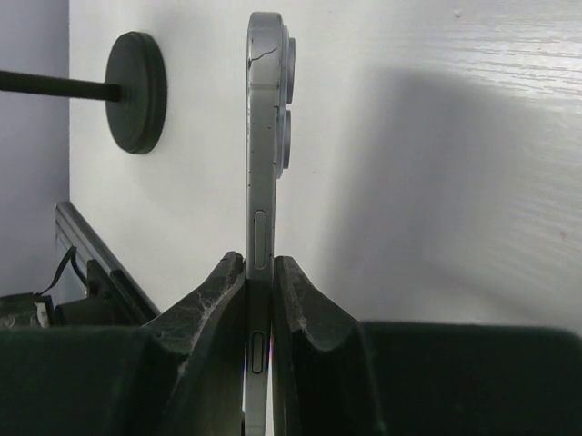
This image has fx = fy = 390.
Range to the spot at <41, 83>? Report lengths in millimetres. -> ~305 millimetres
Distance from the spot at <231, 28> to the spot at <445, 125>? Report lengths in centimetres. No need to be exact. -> ~17 centimetres
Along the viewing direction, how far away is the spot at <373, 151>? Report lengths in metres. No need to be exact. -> ~0.19 metres
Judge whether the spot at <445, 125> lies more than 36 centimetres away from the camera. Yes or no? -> no
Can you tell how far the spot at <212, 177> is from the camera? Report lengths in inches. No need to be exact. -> ~12 inches
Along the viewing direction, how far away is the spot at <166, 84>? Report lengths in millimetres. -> ~331 millimetres
